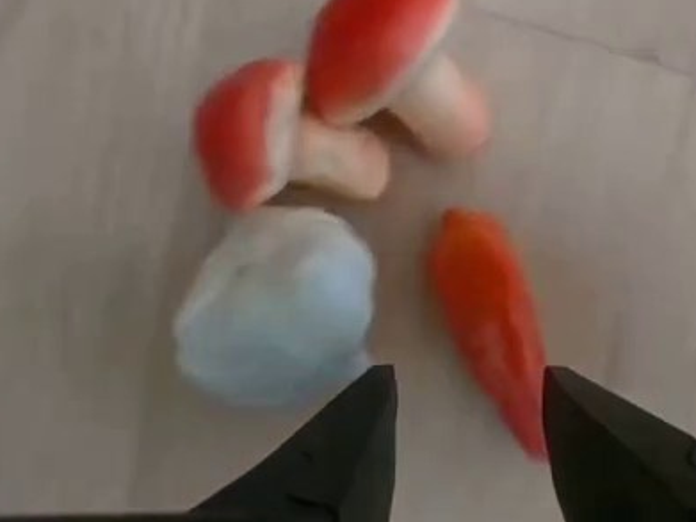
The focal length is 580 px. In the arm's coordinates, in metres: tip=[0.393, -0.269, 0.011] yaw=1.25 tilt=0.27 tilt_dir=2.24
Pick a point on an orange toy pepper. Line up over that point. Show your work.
Orange toy pepper: at (477, 284)
Where the gripper would land: (452, 370)
Error right in the picture ≈ 0.002 m
Error up in the picture ≈ 0.021 m
Picture right, in the arm's axes = (cos(yaw), sin(yaw)) = (cos(1.25), sin(1.25)) = (0.315, 0.949)
Picture up, in the arm's axes = (-sin(yaw), cos(yaw)) = (-0.949, 0.315)
Move = error right × picture right + error up × picture up = 0.002 × (0.315, 0.949) + 0.021 × (-0.949, 0.315) = (-0.019, 0.009) m
Target = tip + move = (0.393, -0.269) + (-0.019, 0.009) = (0.374, -0.260) m
Distance to move = √((-0.019)² + 0.009²) = 0.021 m
Already lined up (within 0.02 m)? 0.021 ≥ 0.02, so no
